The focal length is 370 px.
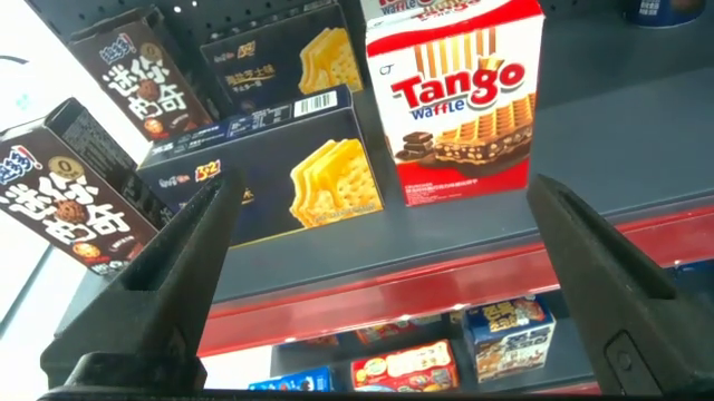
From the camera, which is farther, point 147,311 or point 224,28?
point 224,28

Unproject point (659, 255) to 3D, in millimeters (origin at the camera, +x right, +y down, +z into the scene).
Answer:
(215, 35, 264)

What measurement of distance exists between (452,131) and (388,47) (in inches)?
2.93

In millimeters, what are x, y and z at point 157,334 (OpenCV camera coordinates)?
(-39, 26, 73)

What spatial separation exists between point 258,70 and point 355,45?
11.2 centimetres

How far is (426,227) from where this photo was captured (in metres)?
0.294

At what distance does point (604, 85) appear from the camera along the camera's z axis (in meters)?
0.354

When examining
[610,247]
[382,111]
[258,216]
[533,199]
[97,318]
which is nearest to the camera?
[97,318]

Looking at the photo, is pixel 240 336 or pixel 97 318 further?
pixel 240 336

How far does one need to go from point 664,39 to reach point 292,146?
0.393 m

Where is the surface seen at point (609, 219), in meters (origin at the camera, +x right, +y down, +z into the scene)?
(0.177, 0.010, 0.260)

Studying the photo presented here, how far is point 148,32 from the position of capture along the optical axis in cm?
36.6

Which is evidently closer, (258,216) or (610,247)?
(610,247)

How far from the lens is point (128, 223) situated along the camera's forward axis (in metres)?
0.307

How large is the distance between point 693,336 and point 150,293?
0.107 meters

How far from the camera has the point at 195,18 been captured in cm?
40.0

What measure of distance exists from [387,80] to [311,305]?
17.3cm

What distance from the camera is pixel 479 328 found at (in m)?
0.485

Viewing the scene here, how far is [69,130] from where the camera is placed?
0.256 meters

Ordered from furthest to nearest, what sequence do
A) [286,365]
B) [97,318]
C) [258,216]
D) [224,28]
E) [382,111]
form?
[286,365] → [224,28] → [258,216] → [382,111] → [97,318]

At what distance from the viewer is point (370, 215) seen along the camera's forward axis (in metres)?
0.315

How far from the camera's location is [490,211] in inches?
11.42

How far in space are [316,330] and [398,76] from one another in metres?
0.200
